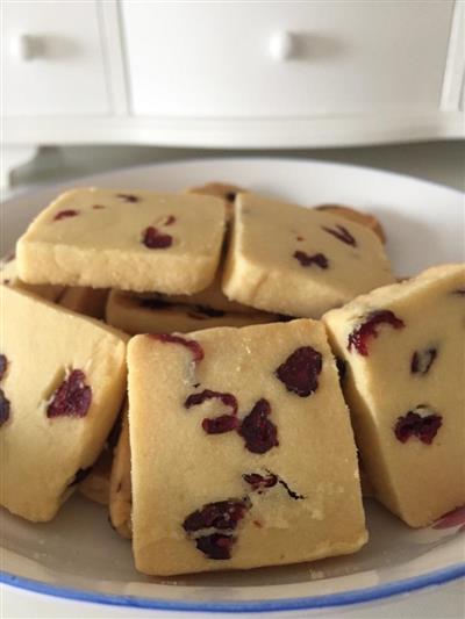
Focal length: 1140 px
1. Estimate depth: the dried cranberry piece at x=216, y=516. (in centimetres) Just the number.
22
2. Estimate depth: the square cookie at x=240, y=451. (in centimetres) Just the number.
23
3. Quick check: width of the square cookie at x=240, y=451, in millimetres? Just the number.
47
